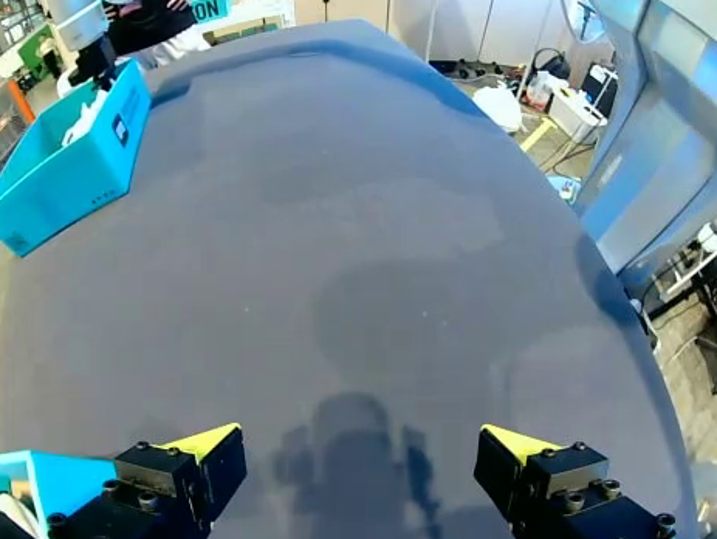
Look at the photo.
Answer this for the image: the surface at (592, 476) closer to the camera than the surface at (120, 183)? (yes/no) yes
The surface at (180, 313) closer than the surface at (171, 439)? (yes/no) no
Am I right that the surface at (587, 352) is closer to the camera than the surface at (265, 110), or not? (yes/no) yes
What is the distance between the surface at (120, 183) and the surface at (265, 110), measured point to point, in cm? 28.2 cm
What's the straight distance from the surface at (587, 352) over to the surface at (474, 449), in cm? That's roughly 18.1 cm.
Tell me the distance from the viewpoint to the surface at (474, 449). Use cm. About 25.5 cm from the camera.
